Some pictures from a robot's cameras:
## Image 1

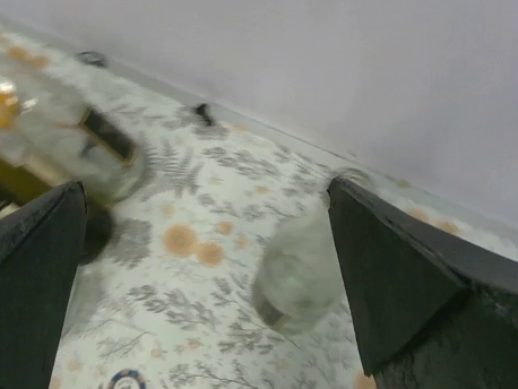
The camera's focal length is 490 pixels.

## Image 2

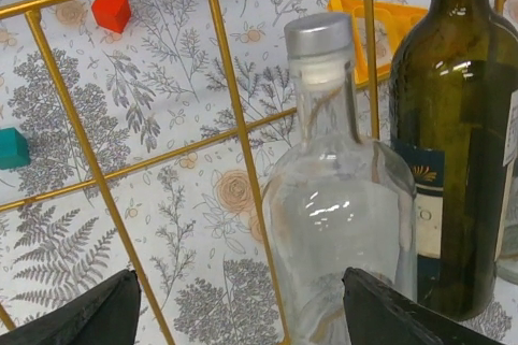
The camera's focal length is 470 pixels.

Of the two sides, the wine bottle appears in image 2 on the right.
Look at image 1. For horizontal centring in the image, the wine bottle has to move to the right.
